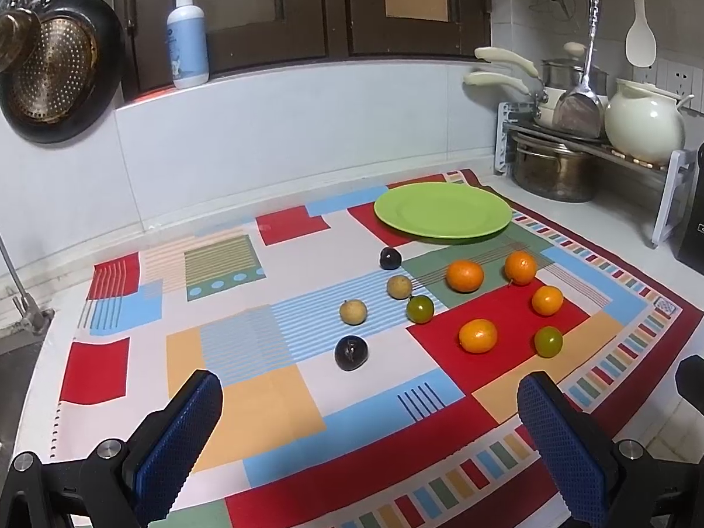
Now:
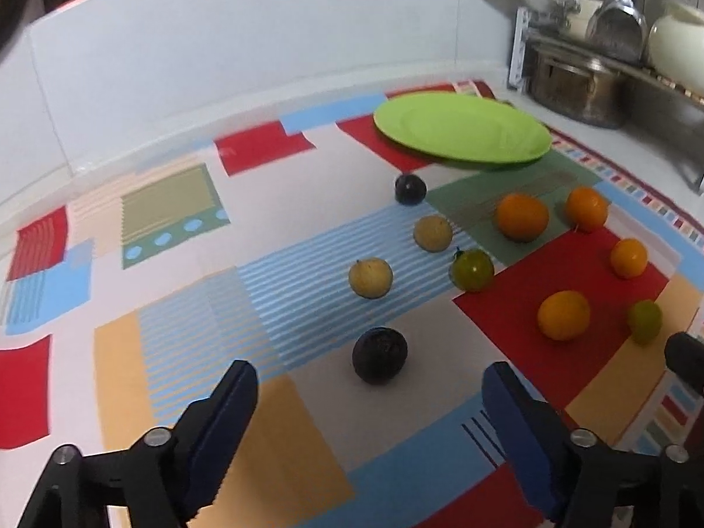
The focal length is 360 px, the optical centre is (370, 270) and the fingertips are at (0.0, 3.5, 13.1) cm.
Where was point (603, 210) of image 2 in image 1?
[531, 268]
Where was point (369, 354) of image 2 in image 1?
[342, 351]
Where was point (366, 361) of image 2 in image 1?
[341, 356]
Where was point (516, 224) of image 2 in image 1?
[458, 281]
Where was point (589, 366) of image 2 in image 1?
[496, 370]
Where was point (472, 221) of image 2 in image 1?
[433, 280]
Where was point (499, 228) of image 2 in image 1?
[448, 284]
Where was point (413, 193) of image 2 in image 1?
[391, 261]
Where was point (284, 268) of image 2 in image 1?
[301, 306]
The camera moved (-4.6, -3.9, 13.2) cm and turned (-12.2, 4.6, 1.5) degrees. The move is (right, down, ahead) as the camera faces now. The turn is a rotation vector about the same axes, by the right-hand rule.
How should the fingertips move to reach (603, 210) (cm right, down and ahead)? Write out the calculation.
Match in image 1: (531, 268)
Lens distortion: too large to triangulate
Depth by eye ≈ 25.9 cm
Right of the camera ≈ 20.0 cm
Down from the camera ≈ -5.2 cm
From the fingertips = (right, down, depth) − fingertips = (20.0, -5.2, 25.9) − (0.0, 3.5, 13.1) = (20.0, -8.7, 12.8) cm
Between the fingers? no
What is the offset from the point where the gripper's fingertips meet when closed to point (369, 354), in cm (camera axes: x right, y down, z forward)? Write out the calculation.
Match in image 1: (342, 351)
Lens distortion: small
Without the rotation = (342, 351) rotated by (12.2, -4.6, -1.5) degrees = (315, 274)
Parallax in y = 274 − 354 = -80 px
Pixels from centre = 274 − 270 = 4 px
Depth = (focal length × move down − pixels from centre × move ahead) / parallax = (360 × (-3.9) − 4 × 13.2) / (-80) = (-1404 − 52.8) / (-80) = -1456.8 / (-80) = 18.2 cm
Right of the camera = (x − centre x) × depth / focal length = (369 − 370) × 18.2 / 360 = -0.1 cm
Down from the camera = (y − centre y) × depth / focal length = (354 − 270) × 18.2 / 360 = 4.2 cm
From the fingertips = (right, down, depth) − fingertips = (-0.1, 4.2, 18.2) − (0.0, 3.5, 13.1) = (-0.1, 0.7, 5.1) cm
Between the fingers? no
